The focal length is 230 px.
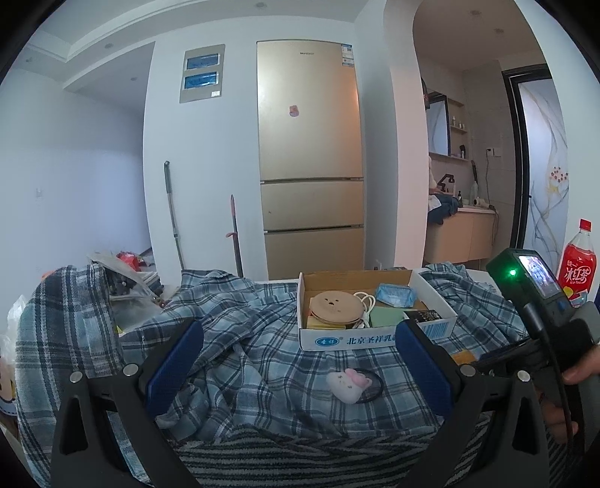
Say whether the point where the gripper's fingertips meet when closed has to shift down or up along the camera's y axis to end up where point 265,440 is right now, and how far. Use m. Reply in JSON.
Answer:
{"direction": "down", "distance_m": 0.111}

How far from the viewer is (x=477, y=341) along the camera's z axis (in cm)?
26.4

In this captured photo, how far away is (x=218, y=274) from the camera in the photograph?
18.20 inches

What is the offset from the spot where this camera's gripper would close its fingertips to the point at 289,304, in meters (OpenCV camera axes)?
(-0.019, 0.061, 0.297)

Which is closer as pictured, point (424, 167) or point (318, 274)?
point (318, 274)

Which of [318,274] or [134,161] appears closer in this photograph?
[318,274]

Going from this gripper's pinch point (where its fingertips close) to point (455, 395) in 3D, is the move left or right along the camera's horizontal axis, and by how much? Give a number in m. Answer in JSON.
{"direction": "right", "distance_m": 0.054}

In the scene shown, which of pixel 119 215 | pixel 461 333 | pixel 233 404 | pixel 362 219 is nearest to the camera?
pixel 233 404

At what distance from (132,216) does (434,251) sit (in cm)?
371.7

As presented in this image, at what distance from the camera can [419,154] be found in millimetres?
1184

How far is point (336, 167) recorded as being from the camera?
3.561 feet

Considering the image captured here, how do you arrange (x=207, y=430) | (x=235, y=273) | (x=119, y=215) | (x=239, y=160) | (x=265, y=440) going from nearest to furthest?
(x=265, y=440) < (x=207, y=430) < (x=239, y=160) < (x=235, y=273) < (x=119, y=215)

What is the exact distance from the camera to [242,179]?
4.997 ft

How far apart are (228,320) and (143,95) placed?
3.433m

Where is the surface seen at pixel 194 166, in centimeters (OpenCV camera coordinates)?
(-75.6, -62.3, 144.3)

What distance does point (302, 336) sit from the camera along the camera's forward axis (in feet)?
0.942

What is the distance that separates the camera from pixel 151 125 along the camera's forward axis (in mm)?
1286

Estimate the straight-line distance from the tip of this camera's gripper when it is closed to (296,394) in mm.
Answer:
141

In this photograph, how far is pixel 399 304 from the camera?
1.271ft

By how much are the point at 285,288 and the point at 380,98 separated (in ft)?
4.759

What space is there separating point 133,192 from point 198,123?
2.244 m

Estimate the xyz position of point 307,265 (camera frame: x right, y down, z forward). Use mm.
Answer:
(42, 66, 1215)

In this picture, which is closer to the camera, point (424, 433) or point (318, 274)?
point (424, 433)

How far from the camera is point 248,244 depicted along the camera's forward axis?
166.7 centimetres

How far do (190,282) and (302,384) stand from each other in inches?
12.72

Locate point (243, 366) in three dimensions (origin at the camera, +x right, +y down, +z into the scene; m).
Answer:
(-0.066, 0.132, 0.242)

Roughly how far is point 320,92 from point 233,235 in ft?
3.010
